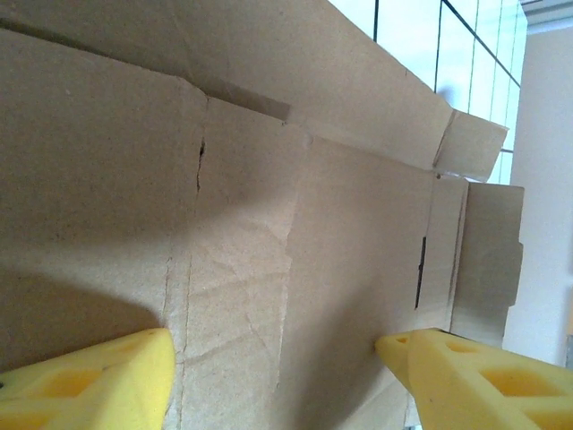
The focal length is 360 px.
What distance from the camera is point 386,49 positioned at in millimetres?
196

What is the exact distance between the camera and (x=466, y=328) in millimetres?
315

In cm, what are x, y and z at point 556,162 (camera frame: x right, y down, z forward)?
(45.4, -9.1, 58.5)

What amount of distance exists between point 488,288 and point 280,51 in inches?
10.66

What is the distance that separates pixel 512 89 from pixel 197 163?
0.55 m

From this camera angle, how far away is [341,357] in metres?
0.20

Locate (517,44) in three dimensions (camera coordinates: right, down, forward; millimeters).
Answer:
(321, -239, 485)

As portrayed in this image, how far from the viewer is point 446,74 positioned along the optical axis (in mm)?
277

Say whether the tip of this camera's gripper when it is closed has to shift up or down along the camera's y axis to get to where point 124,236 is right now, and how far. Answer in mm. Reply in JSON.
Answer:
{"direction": "up", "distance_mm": 29}

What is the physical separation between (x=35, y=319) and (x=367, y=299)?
0.17m

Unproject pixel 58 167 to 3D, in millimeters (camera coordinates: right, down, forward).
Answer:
(-51, -11, 78)

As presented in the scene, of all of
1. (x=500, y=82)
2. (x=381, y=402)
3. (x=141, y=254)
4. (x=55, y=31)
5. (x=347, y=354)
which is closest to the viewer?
(x=55, y=31)

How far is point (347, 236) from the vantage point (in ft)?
0.60

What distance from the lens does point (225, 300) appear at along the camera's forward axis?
123 mm

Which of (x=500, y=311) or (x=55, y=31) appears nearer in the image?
(x=55, y=31)

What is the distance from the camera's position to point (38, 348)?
0.08 meters

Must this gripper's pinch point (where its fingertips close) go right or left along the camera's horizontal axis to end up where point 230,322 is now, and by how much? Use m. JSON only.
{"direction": "left", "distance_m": 0.021}

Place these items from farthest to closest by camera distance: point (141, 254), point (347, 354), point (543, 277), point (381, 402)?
point (543, 277)
point (381, 402)
point (347, 354)
point (141, 254)

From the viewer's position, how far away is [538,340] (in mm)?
623

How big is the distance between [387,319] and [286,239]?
12.9cm

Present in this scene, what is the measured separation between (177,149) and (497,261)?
28.8 cm

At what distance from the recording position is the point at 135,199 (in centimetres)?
9.3

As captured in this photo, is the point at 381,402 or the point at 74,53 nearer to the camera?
the point at 74,53

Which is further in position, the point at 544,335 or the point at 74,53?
the point at 544,335

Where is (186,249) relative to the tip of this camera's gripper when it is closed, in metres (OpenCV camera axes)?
(-0.031, -0.024, 0.014)

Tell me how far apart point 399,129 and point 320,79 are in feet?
0.26

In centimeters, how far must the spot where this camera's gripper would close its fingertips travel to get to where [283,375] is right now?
7.1
